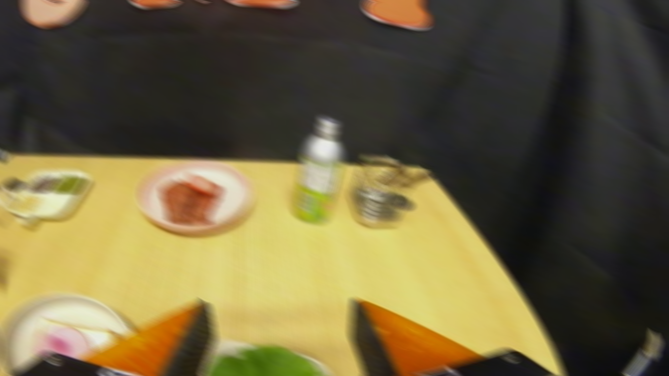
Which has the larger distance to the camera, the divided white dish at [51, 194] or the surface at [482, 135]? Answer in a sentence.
In this photo, of the divided white dish at [51, 194] and the surface at [482, 135], the more distant one is the surface at [482, 135].
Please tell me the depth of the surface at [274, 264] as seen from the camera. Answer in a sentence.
Looking through the camera, the surface at [274, 264] is about 41.2 cm away.
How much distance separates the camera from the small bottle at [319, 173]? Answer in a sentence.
From the viewpoint of this photo, the small bottle at [319, 173] is 45.2 cm away.
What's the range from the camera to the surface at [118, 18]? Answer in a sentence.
The picture puts the surface at [118, 18] at a depth of 45.9 cm.
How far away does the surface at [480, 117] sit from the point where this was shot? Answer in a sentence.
From the look of it, the surface at [480, 117] is 75.3 cm from the camera.
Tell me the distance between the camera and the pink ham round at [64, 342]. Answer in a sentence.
The depth of the pink ham round at [64, 342] is 19.0 cm.
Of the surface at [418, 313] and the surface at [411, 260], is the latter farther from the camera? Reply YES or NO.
YES
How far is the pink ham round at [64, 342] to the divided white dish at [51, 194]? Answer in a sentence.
A straight line from the pink ham round at [64, 342] to the divided white dish at [51, 194] would be 38.0 cm long.
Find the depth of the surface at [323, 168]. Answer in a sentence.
The picture puts the surface at [323, 168] at a depth of 44.6 cm.
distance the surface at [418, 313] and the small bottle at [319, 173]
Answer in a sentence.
The vector from the surface at [418, 313] to the small bottle at [319, 173] has a length of 26.8 cm.
